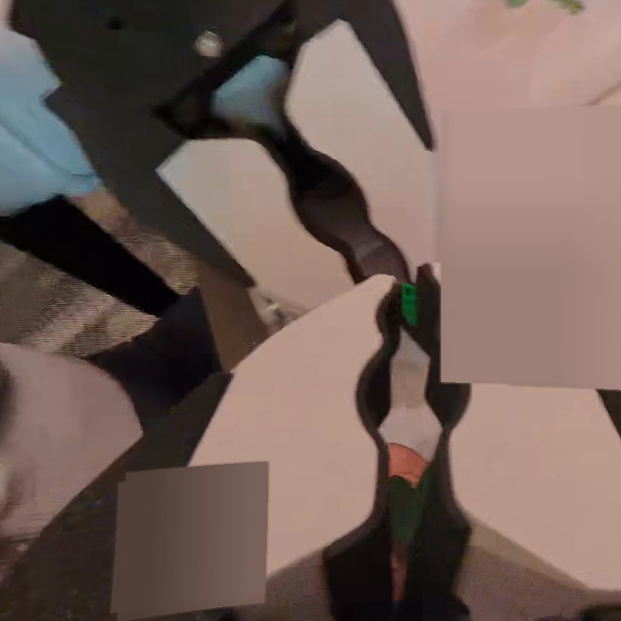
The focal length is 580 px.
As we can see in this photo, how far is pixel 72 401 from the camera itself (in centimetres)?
30.9

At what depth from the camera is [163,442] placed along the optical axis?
0.282 ft

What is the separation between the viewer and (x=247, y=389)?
0.308ft

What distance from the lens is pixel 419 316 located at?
0.389 ft

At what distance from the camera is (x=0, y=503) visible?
24.3 centimetres

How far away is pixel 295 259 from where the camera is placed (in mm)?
167

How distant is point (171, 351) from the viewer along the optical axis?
43.1 centimetres

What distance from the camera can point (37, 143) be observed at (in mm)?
280

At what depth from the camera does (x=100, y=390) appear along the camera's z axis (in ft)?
1.086
